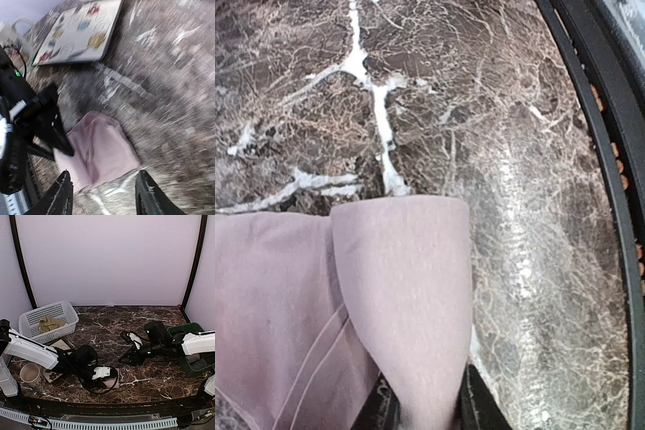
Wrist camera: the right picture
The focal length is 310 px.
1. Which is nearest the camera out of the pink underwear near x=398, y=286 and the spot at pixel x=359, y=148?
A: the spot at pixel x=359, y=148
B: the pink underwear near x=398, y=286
B
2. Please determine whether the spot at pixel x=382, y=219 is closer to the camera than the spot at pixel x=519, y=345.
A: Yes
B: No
A
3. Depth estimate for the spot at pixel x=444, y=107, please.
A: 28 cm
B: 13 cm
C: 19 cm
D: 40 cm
B
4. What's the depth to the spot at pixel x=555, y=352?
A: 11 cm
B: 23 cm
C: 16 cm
A
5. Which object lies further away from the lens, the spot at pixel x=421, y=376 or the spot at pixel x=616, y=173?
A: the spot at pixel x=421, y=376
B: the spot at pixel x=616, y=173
B
